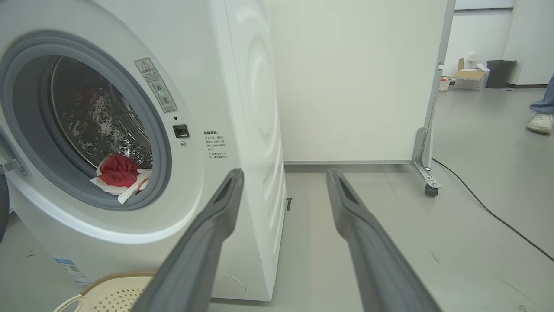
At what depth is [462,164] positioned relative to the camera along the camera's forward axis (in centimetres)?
102.3

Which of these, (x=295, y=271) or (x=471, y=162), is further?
(x=471, y=162)

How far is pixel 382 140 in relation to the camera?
94.2 centimetres

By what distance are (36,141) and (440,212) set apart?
1162 mm

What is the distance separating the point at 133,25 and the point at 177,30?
6.0 cm

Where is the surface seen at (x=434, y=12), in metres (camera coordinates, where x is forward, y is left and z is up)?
(0.699, -0.549, 0.549)

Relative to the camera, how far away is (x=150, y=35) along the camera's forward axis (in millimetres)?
266

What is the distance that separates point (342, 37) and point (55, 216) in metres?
1.01

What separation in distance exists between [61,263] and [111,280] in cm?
21.2

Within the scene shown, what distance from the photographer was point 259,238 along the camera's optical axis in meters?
0.43

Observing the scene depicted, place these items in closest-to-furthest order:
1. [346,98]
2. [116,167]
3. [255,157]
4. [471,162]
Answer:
[255,157], [116,167], [346,98], [471,162]

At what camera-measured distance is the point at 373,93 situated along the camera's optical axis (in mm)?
855

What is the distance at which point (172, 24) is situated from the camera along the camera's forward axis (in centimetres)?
25.8

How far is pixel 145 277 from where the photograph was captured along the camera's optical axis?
0.49m

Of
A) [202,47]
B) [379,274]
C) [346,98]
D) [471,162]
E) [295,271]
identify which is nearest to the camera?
[379,274]

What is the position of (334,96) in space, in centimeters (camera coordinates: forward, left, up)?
(88.3, -24.7, 31.4)

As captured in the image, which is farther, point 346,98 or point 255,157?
point 346,98

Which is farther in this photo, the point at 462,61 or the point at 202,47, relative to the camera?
the point at 462,61

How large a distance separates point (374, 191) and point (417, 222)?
21.5 centimetres

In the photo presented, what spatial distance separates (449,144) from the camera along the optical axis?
1.23 metres

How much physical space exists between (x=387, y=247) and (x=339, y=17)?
0.91 m

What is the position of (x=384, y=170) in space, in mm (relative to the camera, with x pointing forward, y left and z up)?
(1052, -546, 3)

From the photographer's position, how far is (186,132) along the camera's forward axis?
341mm
